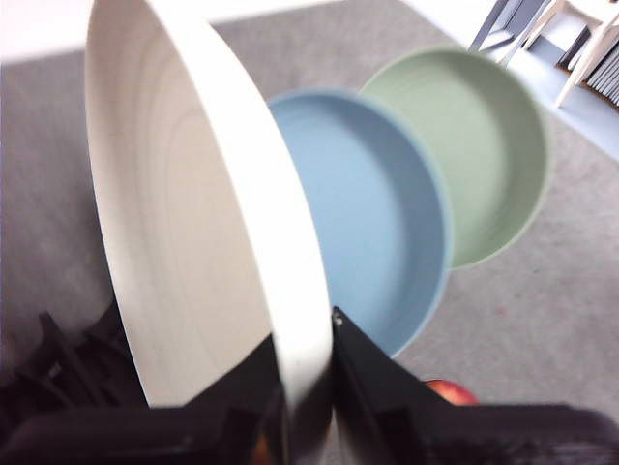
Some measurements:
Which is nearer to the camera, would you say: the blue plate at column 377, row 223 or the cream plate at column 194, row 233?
the cream plate
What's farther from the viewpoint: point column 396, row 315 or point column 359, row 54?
point column 359, row 54
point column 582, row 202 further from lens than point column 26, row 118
yep
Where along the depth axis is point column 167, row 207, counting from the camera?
roughly 8.0 inches
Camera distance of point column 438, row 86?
roughly 15.4 inches
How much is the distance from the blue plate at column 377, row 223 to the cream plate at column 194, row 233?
roughly 5.5 inches
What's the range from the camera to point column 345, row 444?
roughly 4.3 inches
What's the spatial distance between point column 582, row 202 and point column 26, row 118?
roughly 26.8 inches
